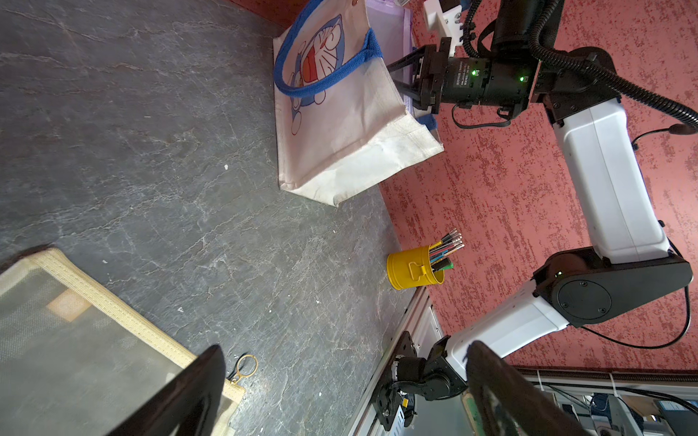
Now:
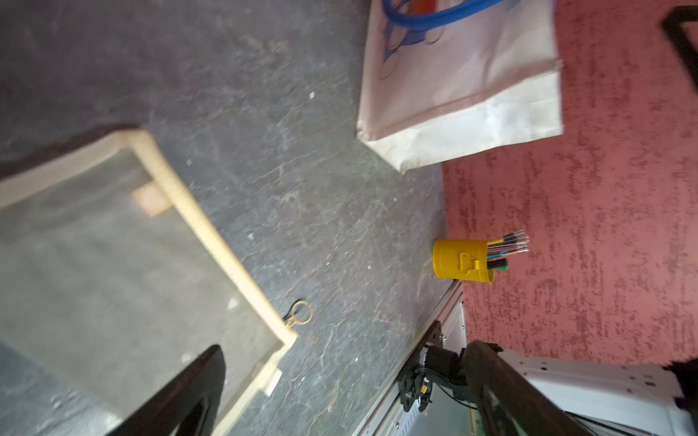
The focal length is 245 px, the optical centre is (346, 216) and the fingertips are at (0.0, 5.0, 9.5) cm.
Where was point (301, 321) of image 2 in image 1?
[248, 374]
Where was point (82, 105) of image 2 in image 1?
out of view
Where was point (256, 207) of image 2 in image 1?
[182, 281]
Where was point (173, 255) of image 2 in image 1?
[97, 350]
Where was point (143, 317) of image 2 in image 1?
[74, 416]
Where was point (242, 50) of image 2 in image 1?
[147, 150]
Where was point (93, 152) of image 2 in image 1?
[3, 281]
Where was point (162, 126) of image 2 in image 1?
[73, 238]
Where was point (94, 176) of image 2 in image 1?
[6, 303]
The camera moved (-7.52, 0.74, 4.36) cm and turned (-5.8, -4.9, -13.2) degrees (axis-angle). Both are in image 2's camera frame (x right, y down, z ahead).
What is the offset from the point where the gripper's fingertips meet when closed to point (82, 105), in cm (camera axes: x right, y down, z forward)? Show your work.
Same point in image 1: out of view, so can't triangulate
Depth by eye ≈ 15.6 cm
Right of the camera ≈ -16.9 cm
Down from the camera ≈ -6.6 cm
From the fingertips = (right, down, depth) - fingertips = (-16.9, -6.6, 15.6) - (0.0, 5.0, 9.5) = (-16.9, -11.6, 6.1) cm
If I closed now, would that point be between the fingertips? no
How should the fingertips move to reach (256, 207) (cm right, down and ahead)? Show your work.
Same point in image 1: (182, 281)
Lens distortion: small
Corrected for the turn = (182, 281) rotated by (5.8, 4.9, 13.2) degrees = (206, 219)
Disparity in x = 206 - 256 = -50 px
Pixels from centre = 206 - 346 = -140 px
Depth = (focal length × move right - pixels from centre × move ahead) / disparity = (245 × (-7.52) - (-140) × 4.36) / (-50) = (-1842.4 - (-610.4)) / (-50) = -1232 / (-50) = 24.6 cm
Right of the camera = (x - centre x) × depth / focal length = (256 - 346) × 24.6 / 245 = -9.0 cm
Down from the camera = (y - centre y) × depth / focal length = (207 - 216) × 24.6 / 245 = -0.9 cm
From the fingertips = (right, down, depth) - fingertips = (-9.0, -0.9, 24.6) - (0.0, 5.0, 9.5) = (-9.0, -5.9, 15.1) cm
If I closed now, would that point be between the fingertips? no
